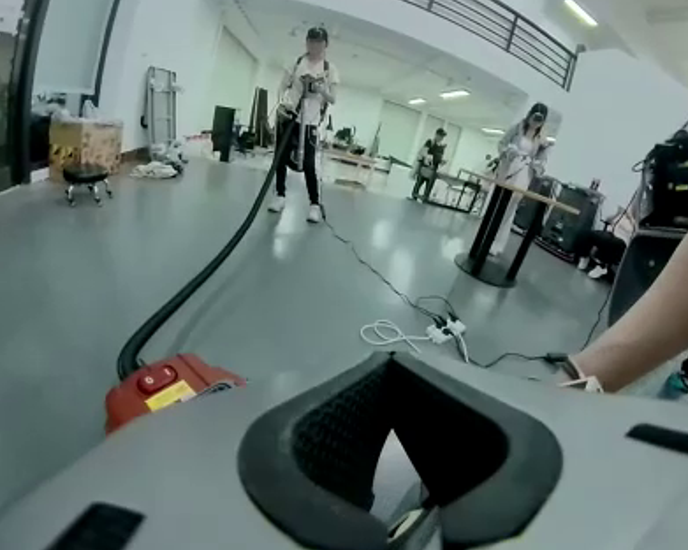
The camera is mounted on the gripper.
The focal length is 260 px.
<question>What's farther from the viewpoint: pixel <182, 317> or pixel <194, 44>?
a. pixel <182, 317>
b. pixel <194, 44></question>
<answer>b</answer>
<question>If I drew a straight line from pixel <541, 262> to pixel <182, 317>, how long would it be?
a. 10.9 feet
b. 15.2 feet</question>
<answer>a</answer>
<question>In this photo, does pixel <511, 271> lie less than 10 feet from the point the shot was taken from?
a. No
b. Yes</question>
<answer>b</answer>
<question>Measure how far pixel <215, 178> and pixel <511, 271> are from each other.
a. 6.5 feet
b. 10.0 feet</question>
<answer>b</answer>
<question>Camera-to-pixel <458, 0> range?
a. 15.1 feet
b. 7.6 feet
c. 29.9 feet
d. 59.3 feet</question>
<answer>b</answer>
